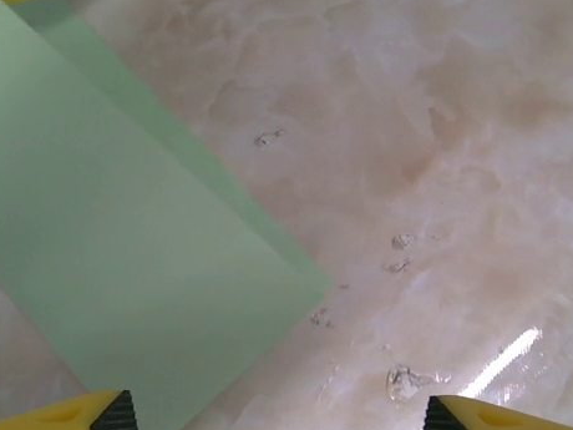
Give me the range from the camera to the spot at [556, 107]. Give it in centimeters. 22.0 cm
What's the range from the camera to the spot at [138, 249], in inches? 7.8 in
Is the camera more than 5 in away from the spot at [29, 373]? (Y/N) Y
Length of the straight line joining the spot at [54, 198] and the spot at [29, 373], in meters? 0.070 m
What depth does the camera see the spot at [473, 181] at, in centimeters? 21.1 cm
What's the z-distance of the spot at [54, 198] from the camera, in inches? 7.9 in
